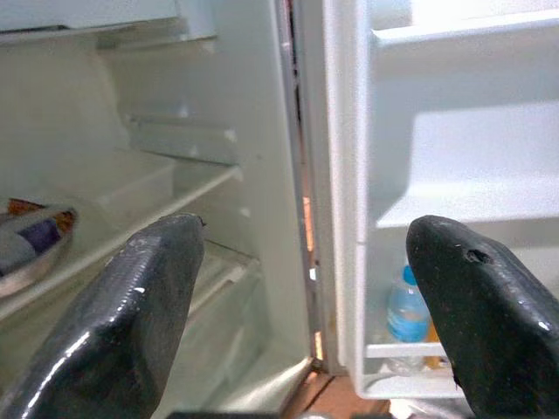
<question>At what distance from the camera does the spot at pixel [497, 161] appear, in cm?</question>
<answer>I'd say 43 cm.</answer>
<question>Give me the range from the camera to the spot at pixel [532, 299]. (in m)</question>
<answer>About 0.06 m.</answer>
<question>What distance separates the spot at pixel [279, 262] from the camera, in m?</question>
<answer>Looks like 0.61 m.</answer>
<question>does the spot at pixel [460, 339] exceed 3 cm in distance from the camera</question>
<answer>yes</answer>
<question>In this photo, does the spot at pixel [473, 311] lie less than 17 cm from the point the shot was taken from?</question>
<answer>yes</answer>
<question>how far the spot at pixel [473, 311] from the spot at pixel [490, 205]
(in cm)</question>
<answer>About 41 cm.</answer>
